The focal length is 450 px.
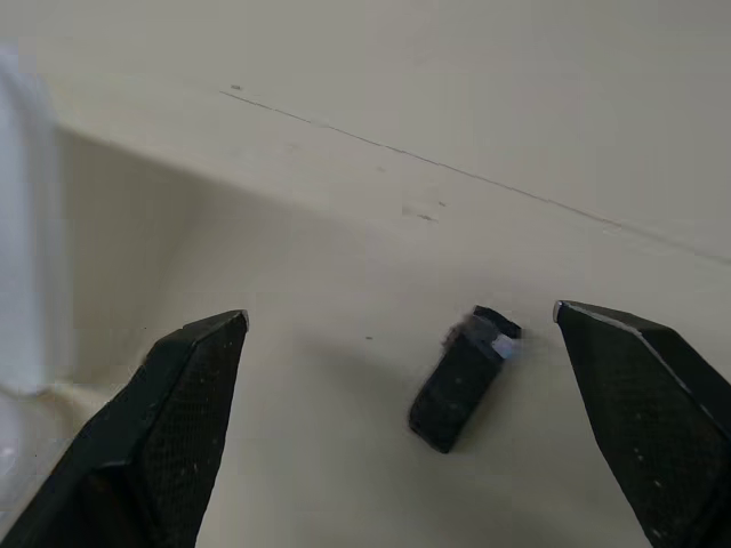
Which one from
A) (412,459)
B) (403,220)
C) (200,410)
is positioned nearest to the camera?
(200,410)

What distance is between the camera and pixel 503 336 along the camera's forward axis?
13.0 centimetres

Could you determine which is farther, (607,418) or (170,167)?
(170,167)

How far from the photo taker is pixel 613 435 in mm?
78

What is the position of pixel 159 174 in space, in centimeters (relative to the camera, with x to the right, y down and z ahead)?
(-8.1, -4.1, 18.3)

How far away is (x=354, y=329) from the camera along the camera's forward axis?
14.6cm

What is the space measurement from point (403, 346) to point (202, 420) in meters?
0.078

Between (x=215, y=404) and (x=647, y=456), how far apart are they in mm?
71

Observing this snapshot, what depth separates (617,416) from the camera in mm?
78

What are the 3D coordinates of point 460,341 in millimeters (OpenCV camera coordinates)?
(29, 19, 130)

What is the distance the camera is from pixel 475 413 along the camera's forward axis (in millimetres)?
132

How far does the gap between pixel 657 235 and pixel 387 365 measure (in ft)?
0.355

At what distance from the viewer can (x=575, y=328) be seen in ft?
0.307

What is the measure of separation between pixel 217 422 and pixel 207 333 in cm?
1.6

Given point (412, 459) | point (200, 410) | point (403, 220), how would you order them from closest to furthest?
point (200, 410) → point (412, 459) → point (403, 220)

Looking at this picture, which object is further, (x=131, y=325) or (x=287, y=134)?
(x=287, y=134)

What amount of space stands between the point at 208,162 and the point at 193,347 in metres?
0.132

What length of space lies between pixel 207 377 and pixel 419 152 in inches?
5.23

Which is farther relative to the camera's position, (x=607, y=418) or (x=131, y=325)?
(x=131, y=325)

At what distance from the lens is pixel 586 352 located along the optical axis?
89 mm

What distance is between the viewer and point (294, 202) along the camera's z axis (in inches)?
6.87

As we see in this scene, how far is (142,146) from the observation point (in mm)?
189

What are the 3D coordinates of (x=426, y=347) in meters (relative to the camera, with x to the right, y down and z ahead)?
(0.021, 0.023, 0.141)
